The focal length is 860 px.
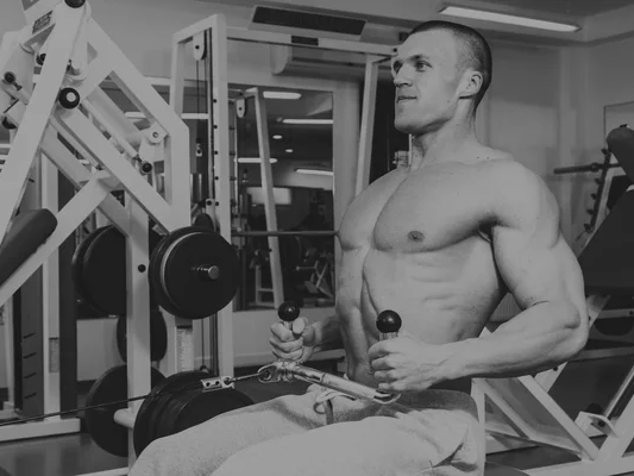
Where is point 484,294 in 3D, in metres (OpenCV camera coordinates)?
(0.28, 0.09, 1.43)

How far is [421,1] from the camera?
242 inches

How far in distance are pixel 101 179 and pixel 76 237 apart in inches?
80.9

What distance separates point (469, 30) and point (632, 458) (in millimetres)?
2345

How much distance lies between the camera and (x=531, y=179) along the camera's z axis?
142 cm

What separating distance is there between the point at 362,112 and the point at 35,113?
3674 millimetres

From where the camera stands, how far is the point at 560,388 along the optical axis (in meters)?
4.92

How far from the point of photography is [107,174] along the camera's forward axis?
9.63ft

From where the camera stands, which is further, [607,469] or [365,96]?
[365,96]

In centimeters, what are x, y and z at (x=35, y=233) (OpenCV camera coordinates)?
(-91, -1, 281)

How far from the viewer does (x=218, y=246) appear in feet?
9.02

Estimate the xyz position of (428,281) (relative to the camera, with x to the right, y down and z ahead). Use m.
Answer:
(0.19, 0.07, 1.44)

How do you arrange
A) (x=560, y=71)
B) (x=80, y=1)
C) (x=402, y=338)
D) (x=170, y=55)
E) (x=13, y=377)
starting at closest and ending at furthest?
1. (x=402, y=338)
2. (x=80, y=1)
3. (x=13, y=377)
4. (x=170, y=55)
5. (x=560, y=71)

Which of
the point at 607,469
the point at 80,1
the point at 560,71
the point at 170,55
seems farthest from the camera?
the point at 560,71

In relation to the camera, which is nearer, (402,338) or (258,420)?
(402,338)

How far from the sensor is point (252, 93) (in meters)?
5.77

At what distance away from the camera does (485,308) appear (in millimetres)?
1446

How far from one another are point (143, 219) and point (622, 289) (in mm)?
2002

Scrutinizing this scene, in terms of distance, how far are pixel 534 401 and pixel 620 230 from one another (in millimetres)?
1166

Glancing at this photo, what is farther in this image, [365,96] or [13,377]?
[365,96]

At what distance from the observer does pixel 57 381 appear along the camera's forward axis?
4.14 metres

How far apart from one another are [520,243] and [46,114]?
1718 millimetres

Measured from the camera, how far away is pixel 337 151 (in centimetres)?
618
